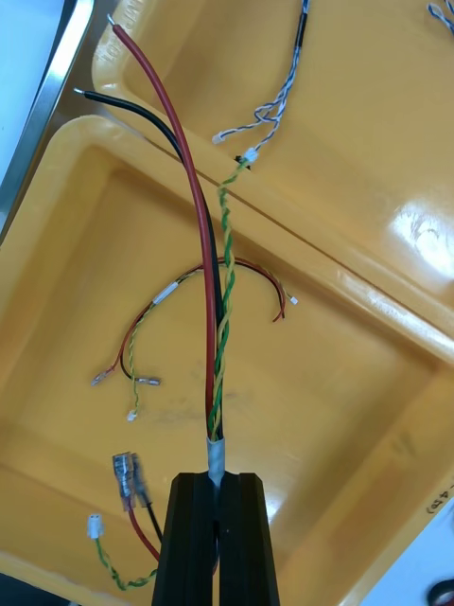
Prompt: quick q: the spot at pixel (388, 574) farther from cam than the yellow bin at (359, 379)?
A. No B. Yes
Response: B

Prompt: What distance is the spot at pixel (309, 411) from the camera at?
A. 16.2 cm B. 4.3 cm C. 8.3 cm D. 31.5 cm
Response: D

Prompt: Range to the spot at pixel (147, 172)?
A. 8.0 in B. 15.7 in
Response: A

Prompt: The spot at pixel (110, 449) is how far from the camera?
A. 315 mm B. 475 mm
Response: A

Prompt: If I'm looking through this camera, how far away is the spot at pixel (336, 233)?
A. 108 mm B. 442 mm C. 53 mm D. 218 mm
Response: D

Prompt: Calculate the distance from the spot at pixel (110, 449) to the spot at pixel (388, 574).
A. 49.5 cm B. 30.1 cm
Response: B

